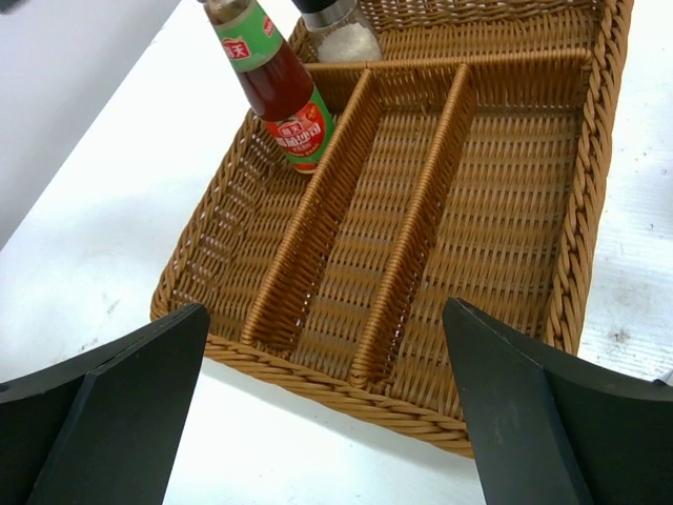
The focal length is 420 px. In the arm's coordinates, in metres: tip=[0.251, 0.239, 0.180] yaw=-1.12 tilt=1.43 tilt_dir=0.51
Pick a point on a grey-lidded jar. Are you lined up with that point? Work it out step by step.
Grey-lidded jar: at (340, 28)
Going straight down, the gripper lands at: (421, 397)
Error right in the picture ≈ -0.019 m
Error up in the picture ≈ 0.303 m
Picture right, in the arm's axes = (cos(yaw), sin(yaw)) = (cos(-1.12), sin(-1.12)) = (0.436, -0.900)
Picture up, in the arm's axes = (-sin(yaw), cos(yaw)) = (0.900, 0.436)
Move = error right * picture right + error up * picture up = -0.019 * (0.436, -0.900) + 0.303 * (0.900, 0.436) = (0.264, 0.149) m
Target = tip + move = (0.251, 0.239) + (0.264, 0.149) = (0.515, 0.388) m
Length of the move = sqrt(0.264^2 + 0.149^2) = 0.303 m
Lined up (within 0.02 m)? 0.303 >= 0.02, so no
